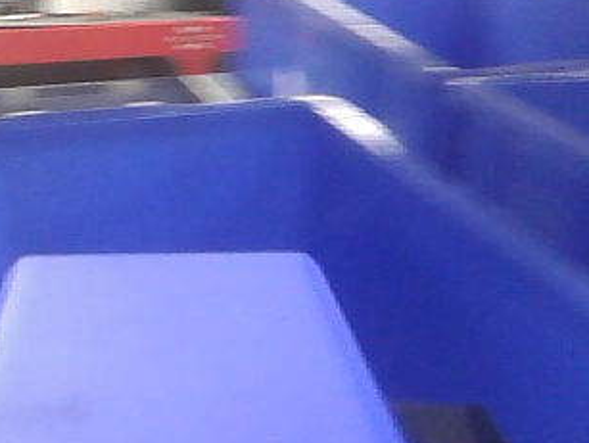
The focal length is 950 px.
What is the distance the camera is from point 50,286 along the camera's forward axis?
4.39 inches

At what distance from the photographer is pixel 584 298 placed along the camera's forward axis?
0.454 meters

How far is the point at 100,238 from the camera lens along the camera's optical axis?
665mm

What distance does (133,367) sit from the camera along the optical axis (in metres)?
0.095

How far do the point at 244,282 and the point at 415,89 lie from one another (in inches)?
25.82

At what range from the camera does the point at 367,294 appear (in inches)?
24.11

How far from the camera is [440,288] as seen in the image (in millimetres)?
544

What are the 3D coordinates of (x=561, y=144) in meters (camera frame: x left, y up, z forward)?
(-0.165, 0.048, 0.636)

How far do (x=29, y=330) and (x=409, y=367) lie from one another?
486mm

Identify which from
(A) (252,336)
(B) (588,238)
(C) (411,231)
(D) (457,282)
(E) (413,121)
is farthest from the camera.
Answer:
(E) (413,121)

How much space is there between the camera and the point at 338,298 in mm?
644

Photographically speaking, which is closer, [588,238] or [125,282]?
[125,282]

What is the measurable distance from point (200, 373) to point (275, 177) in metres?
0.602

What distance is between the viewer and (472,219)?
0.523 m

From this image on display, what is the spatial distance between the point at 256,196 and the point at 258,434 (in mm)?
627

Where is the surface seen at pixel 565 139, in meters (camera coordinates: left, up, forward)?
(-0.168, 0.052, 0.639)

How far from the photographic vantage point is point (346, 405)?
0.299 ft

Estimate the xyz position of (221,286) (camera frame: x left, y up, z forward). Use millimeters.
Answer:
(9, -8, 113)

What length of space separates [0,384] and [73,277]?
26mm

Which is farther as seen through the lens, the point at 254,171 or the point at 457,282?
the point at 254,171

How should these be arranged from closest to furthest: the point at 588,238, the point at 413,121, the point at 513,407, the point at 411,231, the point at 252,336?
the point at 252,336 < the point at 513,407 < the point at 411,231 < the point at 588,238 < the point at 413,121

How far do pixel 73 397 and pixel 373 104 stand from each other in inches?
28.85

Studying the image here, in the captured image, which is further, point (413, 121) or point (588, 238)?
point (413, 121)
